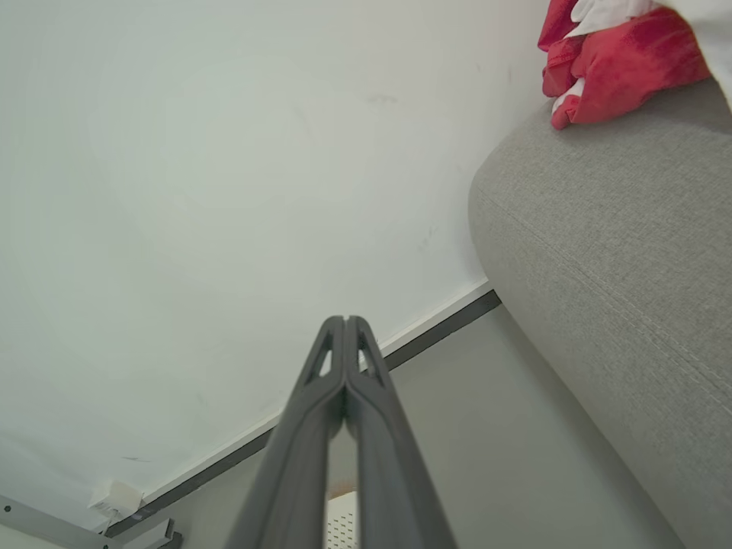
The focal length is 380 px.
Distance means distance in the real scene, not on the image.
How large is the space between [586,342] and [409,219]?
39.5cm

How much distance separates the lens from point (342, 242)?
62.5 cm

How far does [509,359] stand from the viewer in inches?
24.92

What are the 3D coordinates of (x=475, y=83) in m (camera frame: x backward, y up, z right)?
(-0.536, 0.265, 0.151)

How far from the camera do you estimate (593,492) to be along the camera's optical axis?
42.7cm

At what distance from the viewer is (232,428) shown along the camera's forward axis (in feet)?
2.640

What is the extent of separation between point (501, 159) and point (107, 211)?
55.2 centimetres

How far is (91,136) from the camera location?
0.496 m

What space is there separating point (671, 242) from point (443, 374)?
0.517 meters

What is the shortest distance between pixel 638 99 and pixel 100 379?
0.897 m

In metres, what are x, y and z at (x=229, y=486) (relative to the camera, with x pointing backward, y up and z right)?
(-0.815, -0.495, -0.320)

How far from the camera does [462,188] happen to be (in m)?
0.608

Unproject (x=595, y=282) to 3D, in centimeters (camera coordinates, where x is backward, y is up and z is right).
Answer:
(-25.4, -0.5, 15.5)

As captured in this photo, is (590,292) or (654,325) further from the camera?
(590,292)

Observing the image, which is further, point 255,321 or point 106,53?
point 255,321

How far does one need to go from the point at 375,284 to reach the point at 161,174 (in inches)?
14.97

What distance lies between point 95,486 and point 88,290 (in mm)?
598

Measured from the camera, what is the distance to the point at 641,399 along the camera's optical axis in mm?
217

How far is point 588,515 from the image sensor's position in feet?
1.356

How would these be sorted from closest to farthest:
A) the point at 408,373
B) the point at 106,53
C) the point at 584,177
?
the point at 584,177 → the point at 106,53 → the point at 408,373

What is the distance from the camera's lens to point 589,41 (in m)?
0.286

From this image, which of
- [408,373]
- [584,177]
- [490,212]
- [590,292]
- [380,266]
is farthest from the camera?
[408,373]

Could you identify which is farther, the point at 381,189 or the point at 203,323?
the point at 203,323
